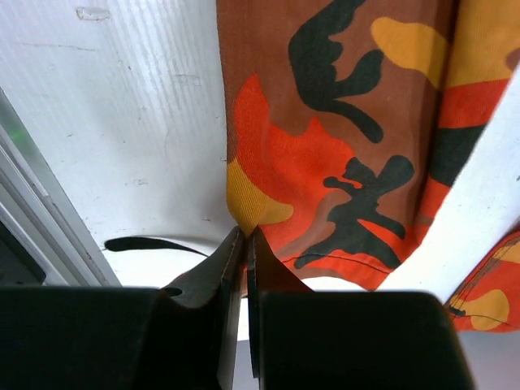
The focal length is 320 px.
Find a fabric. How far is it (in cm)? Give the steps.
Position in the image: (347, 158)
Edge pixels: (228, 144), (473, 144)
Size in pixels = 473 - 228 = 245 px
Physical size: about 13.1 cm
Depth = focal length * physical size / size in pixels = 320 * 13.1 / 245 = 17.1 cm
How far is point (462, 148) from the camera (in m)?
0.17
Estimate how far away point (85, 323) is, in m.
0.03
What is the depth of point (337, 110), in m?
0.17
